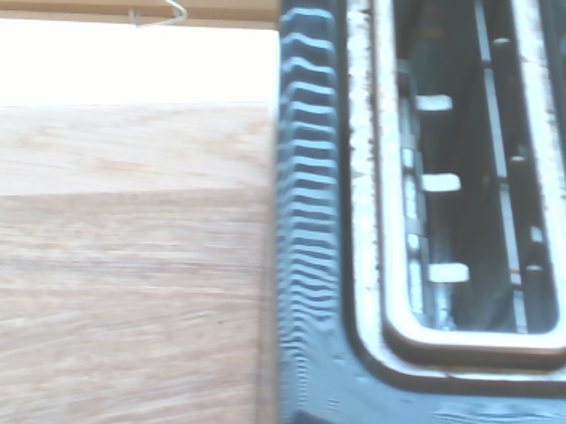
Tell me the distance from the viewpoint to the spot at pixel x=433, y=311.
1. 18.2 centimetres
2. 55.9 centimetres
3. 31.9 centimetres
1.
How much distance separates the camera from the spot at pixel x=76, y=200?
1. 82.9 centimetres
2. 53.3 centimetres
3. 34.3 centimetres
3.
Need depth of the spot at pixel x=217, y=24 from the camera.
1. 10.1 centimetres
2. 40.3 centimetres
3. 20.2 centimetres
2.
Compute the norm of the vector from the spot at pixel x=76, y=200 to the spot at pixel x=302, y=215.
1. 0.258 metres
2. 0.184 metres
2.
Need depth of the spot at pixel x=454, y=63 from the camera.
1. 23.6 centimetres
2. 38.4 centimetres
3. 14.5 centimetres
1.
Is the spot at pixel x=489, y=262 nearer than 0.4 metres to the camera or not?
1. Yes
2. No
1.
